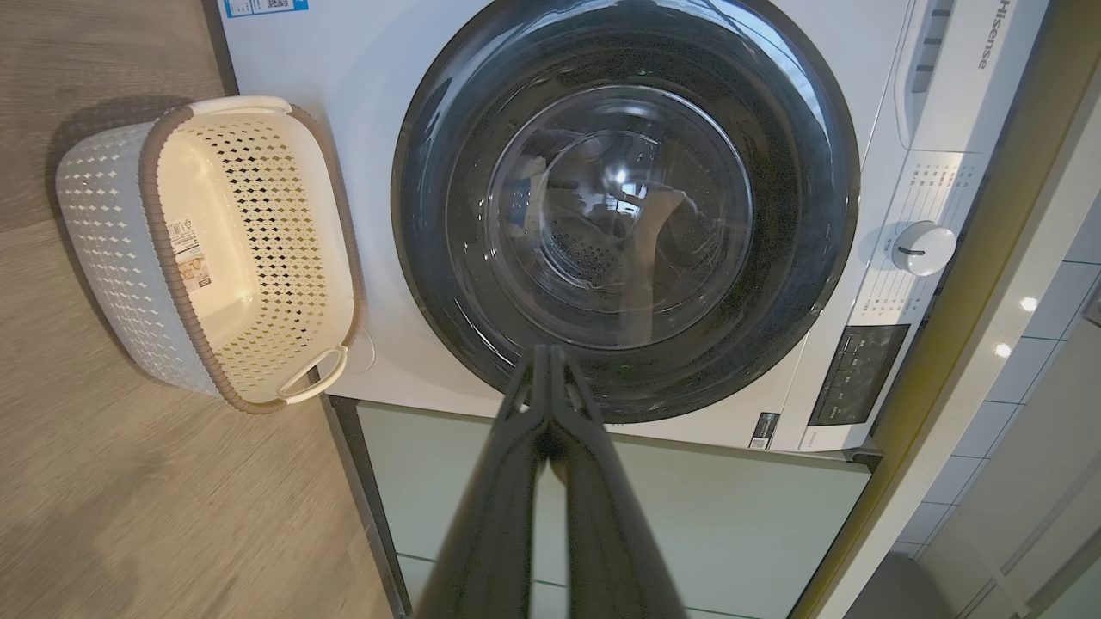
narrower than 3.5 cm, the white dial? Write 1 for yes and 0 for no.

0

